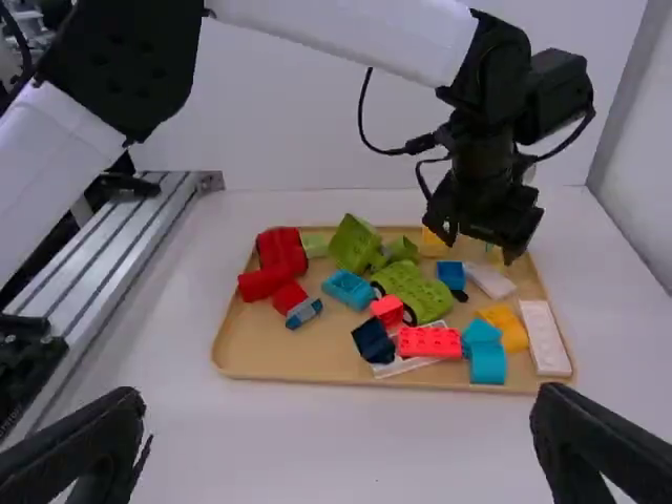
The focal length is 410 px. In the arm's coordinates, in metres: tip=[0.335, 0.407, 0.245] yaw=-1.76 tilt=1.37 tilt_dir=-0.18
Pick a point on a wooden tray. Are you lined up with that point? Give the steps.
Wooden tray: pixel (253, 347)
Going straight down, the gripper lands: below the picture
Offset right in the picture ≈ -0.107 m
Offset up in the picture ≈ 0.250 m
Picture right, in the arm's axes = (cos(yaw), sin(yaw)) = (cos(-1.76), sin(-1.76)) = (-0.188, -0.982)
Picture up, in the arm's axes = (-sin(yaw), cos(yaw)) = (0.982, -0.188)
Move = offset right × picture right + offset up × picture up = -0.107 × (-0.188, -0.982) + 0.250 × (0.982, -0.188) = (0.266, 0.058) m
Goal = tip + move = (0.335, 0.407) + (0.266, 0.058) = (0.601, 0.465) m
Distance to move = √(0.266² + 0.058²) = 0.272 m
Lined up (within 0.02 m)? 0.272 ≥ 0.02, so no
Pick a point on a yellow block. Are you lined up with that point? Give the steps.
Yellow block: pixel (500, 315)
Going straight down, the gripper lands: below the picture
Offset right in the picture ≈ 0.167 m
Offset up in the picture ≈ 0.265 m
Picture right, in the arm's axes = (cos(yaw), sin(yaw)) = (cos(-1.76), sin(-1.76)) = (-0.188, -0.982)
Picture up, in the arm's axes = (-sin(yaw), cos(yaw)) = (0.982, -0.188)
Move = offset right × picture right + offset up × picture up = 0.167 × (-0.188, -0.982) + 0.265 × (0.982, -0.188) = (0.229, -0.214) m
Goal = tip + move = (0.335, 0.407) + (0.229, -0.214) = (0.564, 0.193) m
Distance to move = √(0.229² + (-0.214)²) = 0.313 m
Lined up (within 0.02 m)? 0.313 ≥ 0.02, so no
